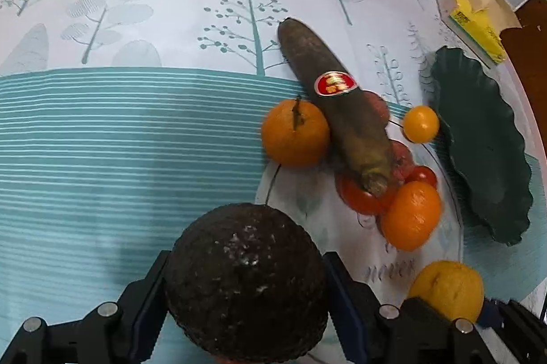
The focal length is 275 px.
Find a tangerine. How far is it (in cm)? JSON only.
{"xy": [295, 133], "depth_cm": 13.9}
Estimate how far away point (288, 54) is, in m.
0.174
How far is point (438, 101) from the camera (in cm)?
18.9
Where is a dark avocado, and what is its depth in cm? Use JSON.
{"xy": [245, 281], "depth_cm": 7.6}
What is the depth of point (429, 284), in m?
0.123
